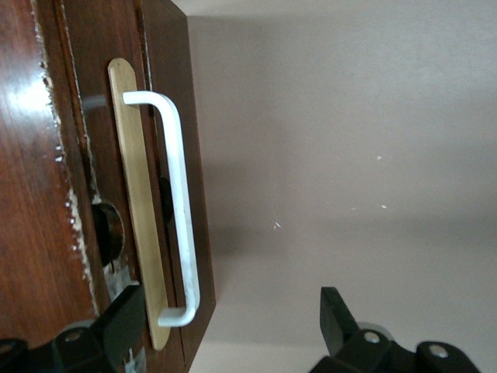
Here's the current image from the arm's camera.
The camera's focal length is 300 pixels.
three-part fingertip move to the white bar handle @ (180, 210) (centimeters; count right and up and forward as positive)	(-4, +5, +4)
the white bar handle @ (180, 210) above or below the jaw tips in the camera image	above
